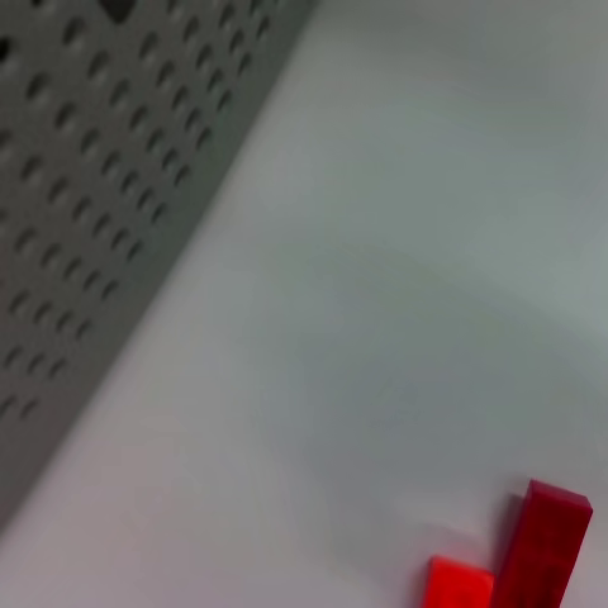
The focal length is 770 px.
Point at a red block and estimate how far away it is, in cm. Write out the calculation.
Pixel: (555, 516)
Endpoints: (511, 542), (573, 563)
Size in the image = √((573 − 511)² + (563 − 542)²) = 65 px
Physical size ≈ 1.6 cm
Distance = focal length × physical size ÷ size in the image = 770 × 1.6 ÷ 65 = 19.0 cm
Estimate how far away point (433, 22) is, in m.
0.23
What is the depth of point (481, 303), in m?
0.21
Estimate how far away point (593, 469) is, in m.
0.21
